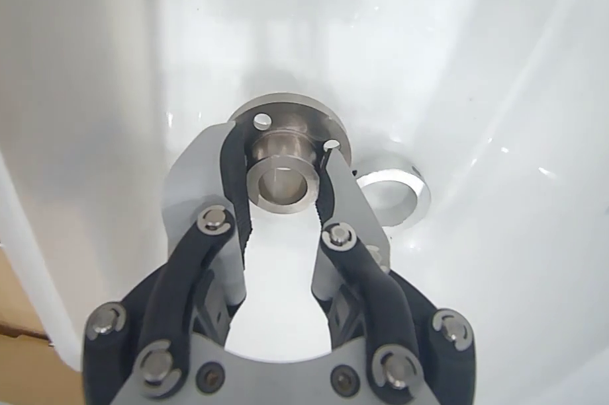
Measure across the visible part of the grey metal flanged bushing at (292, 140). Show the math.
Physical size ≈ 5.0 cm
Opposite edges: (281, 92), (308, 206)
Apparent size = √((308 - 281)² + (206 - 92)²) = 117 px
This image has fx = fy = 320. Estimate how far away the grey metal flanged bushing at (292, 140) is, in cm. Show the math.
Depth = focal length · physical size / apparent size = 320 · 5.0 / 117 = 13.7 cm
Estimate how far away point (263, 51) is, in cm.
14.8
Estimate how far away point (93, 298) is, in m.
0.14
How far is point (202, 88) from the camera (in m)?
0.16
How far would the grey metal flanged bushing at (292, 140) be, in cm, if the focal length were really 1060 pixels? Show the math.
Depth = focal length · physical size / apparent size = 1060 · 5.0 / 117 = 45.3 cm
